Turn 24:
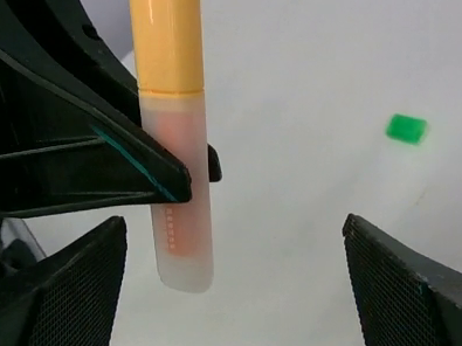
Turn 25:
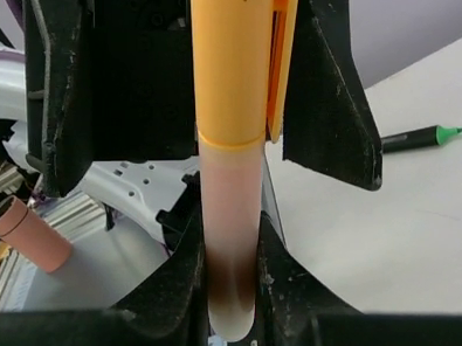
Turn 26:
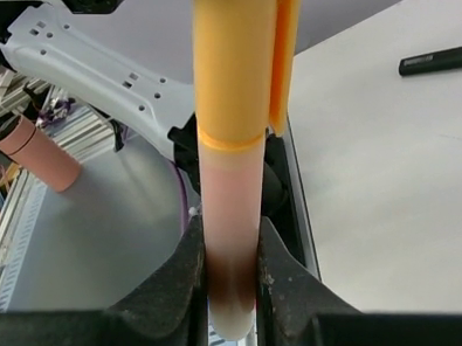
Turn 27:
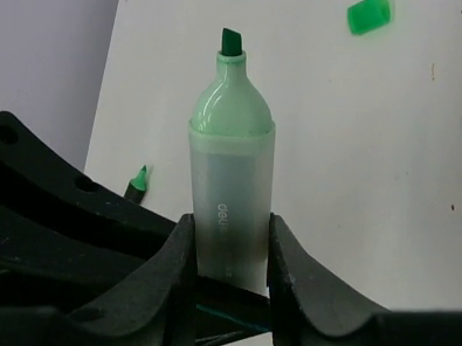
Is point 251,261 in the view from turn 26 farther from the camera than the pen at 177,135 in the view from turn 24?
no

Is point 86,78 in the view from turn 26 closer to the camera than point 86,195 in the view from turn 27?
no

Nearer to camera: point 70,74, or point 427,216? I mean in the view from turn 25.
point 70,74

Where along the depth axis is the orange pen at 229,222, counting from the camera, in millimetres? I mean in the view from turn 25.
about 103 mm

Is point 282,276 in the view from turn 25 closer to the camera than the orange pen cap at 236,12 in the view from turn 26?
no

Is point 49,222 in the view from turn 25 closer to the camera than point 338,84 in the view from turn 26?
no

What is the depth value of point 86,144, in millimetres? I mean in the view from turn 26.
about 835 mm

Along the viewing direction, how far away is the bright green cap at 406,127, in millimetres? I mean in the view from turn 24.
about 442 mm

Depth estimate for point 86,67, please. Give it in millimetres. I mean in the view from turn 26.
about 417 mm

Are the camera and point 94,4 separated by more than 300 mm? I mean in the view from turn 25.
no

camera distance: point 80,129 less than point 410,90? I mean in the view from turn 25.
yes

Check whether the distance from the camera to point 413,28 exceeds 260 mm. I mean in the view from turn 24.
yes

